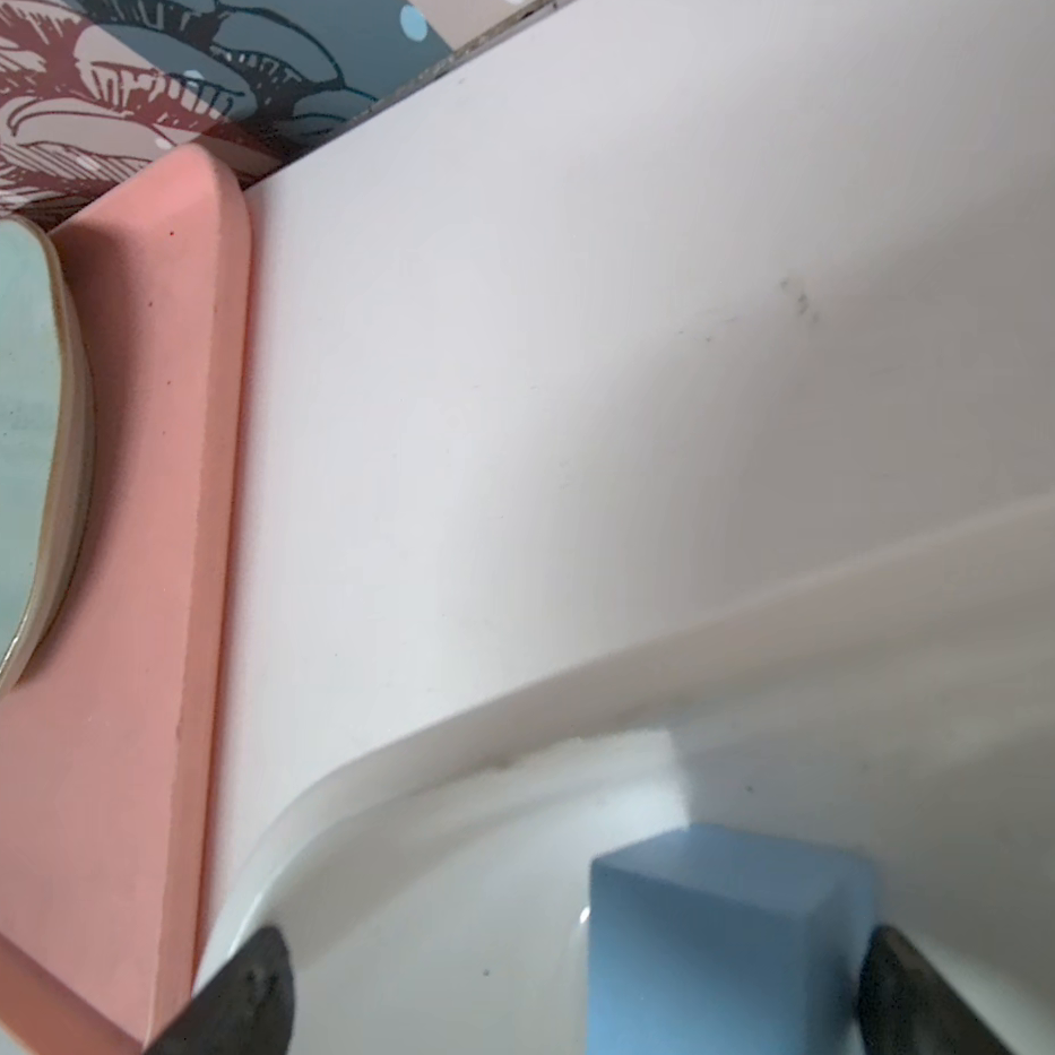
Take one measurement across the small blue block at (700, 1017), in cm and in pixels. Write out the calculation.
Actual span ≈ 3.2 cm
Endpoints: (588, 1014), (855, 1022)
Span in the image = √((855 - 588)² + (1022 - 1014)²) = 267 px
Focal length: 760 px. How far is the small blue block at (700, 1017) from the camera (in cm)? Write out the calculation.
Distance = focal length · actual span / span in the image = 760 · 3.2 / 267 = 9.1 cm
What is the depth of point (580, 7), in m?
0.16
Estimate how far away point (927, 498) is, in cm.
11.2
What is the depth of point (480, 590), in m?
0.16
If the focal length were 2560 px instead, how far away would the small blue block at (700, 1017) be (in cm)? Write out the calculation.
Distance = focal length · actual span / span in the image = 2560 · 3.2 / 267 = 30.7 cm
